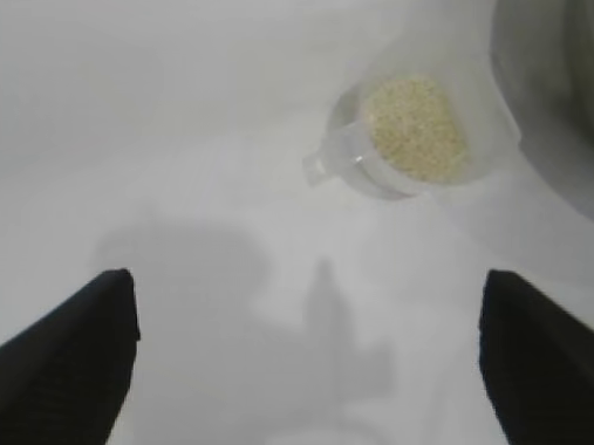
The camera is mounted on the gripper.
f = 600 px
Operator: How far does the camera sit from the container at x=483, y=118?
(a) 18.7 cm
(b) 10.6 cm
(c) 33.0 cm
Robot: (c)
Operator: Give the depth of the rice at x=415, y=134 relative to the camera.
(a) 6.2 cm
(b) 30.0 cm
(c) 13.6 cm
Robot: (b)
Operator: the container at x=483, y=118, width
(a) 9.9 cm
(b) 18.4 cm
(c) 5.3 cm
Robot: (a)
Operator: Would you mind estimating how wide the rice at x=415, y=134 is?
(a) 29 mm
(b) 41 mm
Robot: (b)
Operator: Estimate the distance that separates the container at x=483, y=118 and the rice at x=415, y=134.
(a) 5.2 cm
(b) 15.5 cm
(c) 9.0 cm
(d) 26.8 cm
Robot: (a)
